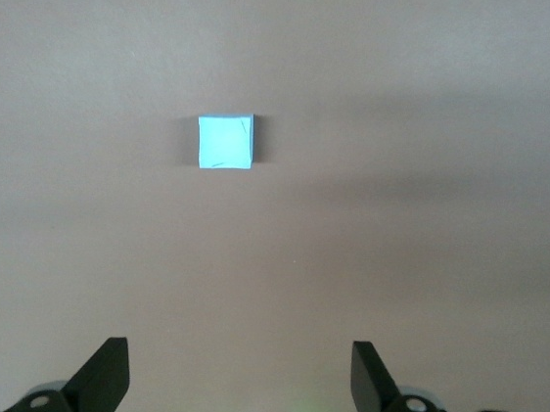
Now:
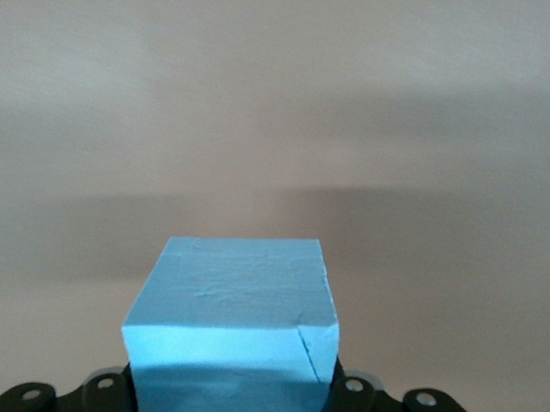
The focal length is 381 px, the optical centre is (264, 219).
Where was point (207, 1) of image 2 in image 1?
[350, 13]
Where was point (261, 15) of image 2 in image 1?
[380, 20]
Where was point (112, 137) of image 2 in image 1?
[288, 94]
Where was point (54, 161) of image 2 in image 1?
[252, 109]
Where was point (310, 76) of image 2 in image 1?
[406, 54]
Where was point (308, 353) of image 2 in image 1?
moved
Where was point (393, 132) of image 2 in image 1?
[453, 86]
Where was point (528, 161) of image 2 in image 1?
[534, 101]
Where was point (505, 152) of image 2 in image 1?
[520, 96]
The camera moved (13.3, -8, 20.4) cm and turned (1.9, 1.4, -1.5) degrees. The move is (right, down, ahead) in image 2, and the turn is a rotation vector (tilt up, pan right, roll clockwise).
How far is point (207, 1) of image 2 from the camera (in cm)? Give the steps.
Same point in image 1: (350, 13)
Lens distortion: small
With the camera's turn undone = (350, 13) rotated by (-1.9, -1.4, 1.5) degrees = (344, 32)
Shift in x = 344 − 207 = 137 px
Pixels from centre = 344 − 264 = 80 px
Depth = (focal length × move right − pixels from centre × move ahead) / shift = (381 × 13.3 − 80 × 20.4) / 137 = (5067.3 − 1632) / 137 = 3435.3 / 137 = 25.1 cm
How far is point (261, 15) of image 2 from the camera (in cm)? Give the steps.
Same point in image 1: (380, 20)
Lens distortion: small
With the camera's turn undone = (380, 20) rotated by (-1.9, -1.4, 1.5) degrees = (373, 40)
Shift in x = 373 − 261 = 112 px
Pixels from centre = 373 − 264 = 109 px
Depth = (focal length × move right − pixels from centre × move ahead) / shift = (381 × 13.3 − 109 × 20.4) / 112 = (5067.3 − 2223.6) / 112 = 2843.7 / 112 = 25.4 cm
